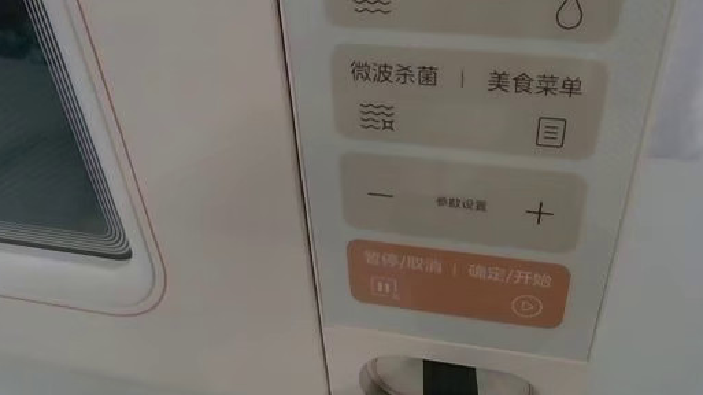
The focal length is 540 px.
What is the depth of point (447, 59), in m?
0.111
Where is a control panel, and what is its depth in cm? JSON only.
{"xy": [457, 109], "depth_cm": 11.7}
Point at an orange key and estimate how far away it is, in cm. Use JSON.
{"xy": [457, 283], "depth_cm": 14.3}
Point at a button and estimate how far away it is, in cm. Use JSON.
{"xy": [392, 376], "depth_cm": 17.1}
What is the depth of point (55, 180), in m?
0.163
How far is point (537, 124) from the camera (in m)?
0.115
